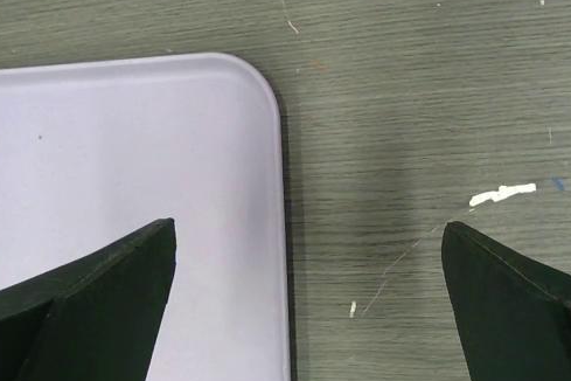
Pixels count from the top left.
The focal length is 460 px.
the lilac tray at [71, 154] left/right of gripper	Left.
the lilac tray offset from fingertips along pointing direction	8.5 cm.
